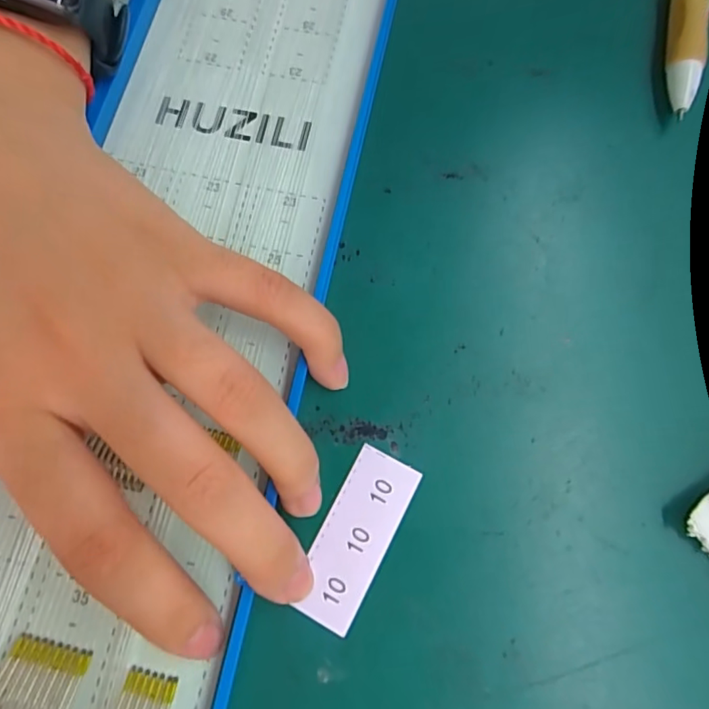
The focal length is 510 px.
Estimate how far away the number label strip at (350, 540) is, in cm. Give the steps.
Edge pixels: (394, 459), (313, 621)
Real size ≈ 4.9 cm
Apparent size = √((394 - 313)² + (621 - 459)²) = 181 px
Depth = focal length · real size / apparent size = 510 · 4.9 / 181 = 13.8 cm
